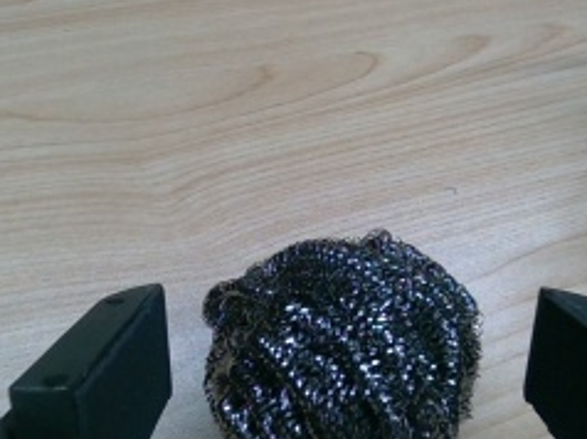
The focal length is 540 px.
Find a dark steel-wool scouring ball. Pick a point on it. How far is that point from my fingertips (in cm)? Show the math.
Where the fingertips would meet: at (344, 327), depth ≈ 11.4 cm
Dark steel-wool scouring ball: at (344, 358), depth ≈ 8.9 cm
Forward = object depth - fingertip depth = 8.9 - 11.4 = -2.5 cm
Right of the fingertips ≈ -0.2 cm
Down from the fingertips ≈ 0.4 cm
Total distance = sqrt(forward^2 + right^2 + down^2) = sqrt((-2.5)^2 + (-0.2)^2 + 0.4^2) = 2.5 cm
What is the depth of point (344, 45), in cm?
20.6
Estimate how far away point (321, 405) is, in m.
0.087
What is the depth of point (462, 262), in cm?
16.4
